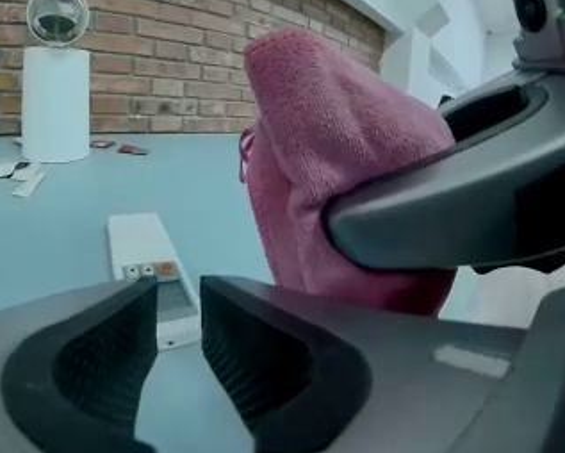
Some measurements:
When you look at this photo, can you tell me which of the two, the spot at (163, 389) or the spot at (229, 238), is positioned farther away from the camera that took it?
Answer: spot at (229, 238)
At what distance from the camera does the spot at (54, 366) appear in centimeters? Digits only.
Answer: 4
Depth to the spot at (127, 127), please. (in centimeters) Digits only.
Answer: 64
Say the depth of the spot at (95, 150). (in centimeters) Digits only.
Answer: 46
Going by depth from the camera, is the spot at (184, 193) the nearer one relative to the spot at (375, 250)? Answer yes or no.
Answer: no
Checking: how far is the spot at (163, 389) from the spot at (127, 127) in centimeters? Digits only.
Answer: 72
